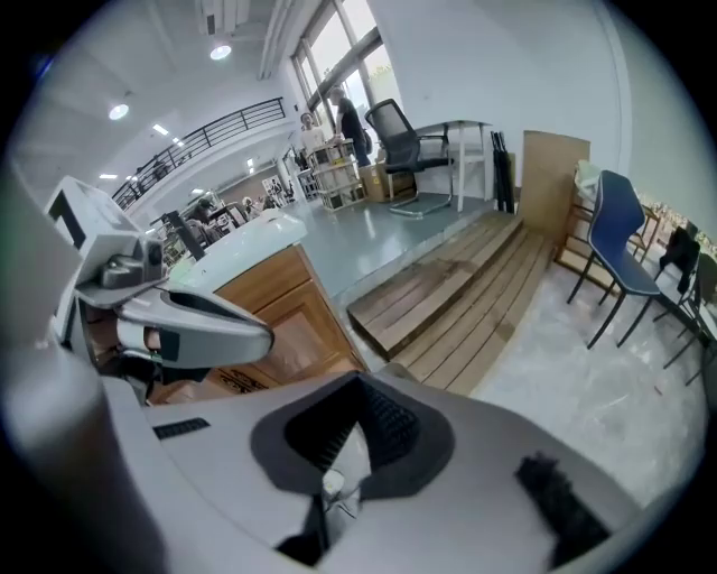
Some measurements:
distance camera to the point at (329, 232) = 5 ft
the point at (350, 228) observed depth = 5 ft
distance camera to the point at (492, 342) = 2 ft
distance from camera to the point at (404, 232) = 4 ft
